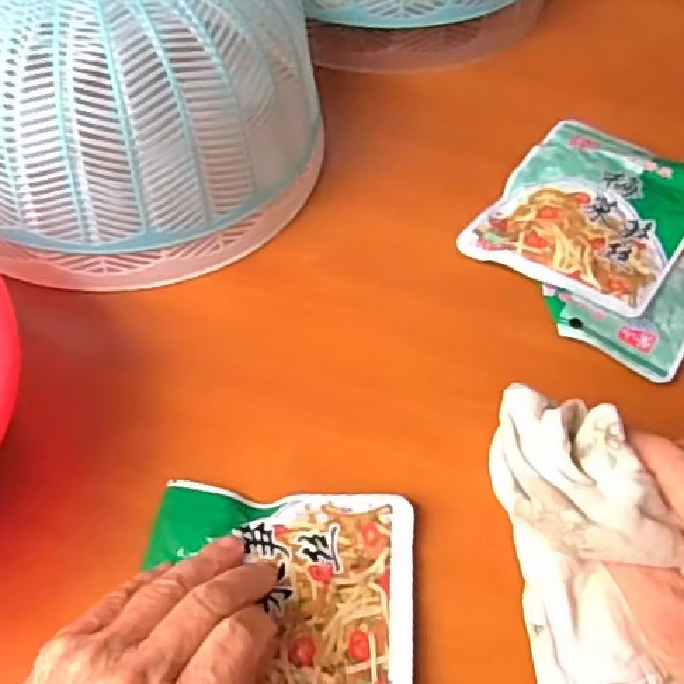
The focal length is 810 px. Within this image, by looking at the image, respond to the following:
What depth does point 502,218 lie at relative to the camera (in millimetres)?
483

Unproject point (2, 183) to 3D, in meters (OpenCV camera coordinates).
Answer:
(-0.169, -0.076, 0.413)

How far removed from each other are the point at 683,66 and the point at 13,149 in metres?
0.432

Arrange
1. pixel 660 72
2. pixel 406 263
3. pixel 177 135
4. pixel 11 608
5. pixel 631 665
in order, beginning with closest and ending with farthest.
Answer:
pixel 631 665 → pixel 11 608 → pixel 177 135 → pixel 406 263 → pixel 660 72

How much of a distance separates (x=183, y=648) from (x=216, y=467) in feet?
0.423

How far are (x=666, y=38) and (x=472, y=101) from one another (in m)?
0.142

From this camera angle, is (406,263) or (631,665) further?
(406,263)

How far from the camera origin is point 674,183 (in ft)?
1.639

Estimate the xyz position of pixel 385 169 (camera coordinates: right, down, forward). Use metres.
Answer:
(0.028, -0.106, 0.522)

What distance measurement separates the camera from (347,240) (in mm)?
476

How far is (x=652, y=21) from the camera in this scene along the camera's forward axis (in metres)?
0.584

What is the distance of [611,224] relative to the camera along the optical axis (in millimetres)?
471

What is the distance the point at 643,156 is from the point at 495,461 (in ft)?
0.866

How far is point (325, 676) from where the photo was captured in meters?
0.323

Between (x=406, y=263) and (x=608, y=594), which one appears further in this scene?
(x=406, y=263)

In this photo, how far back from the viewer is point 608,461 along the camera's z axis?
32.8 cm

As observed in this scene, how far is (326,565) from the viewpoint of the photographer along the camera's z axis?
13.69 inches

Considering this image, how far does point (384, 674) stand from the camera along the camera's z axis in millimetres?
324

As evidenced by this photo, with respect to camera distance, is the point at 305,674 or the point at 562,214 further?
the point at 562,214

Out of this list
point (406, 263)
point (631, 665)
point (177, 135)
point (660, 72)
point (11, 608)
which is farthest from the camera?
point (660, 72)

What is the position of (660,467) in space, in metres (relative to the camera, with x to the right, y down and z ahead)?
(0.131, 0.053, 0.328)

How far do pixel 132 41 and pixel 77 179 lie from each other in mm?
70

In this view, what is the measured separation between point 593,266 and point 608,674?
223 mm
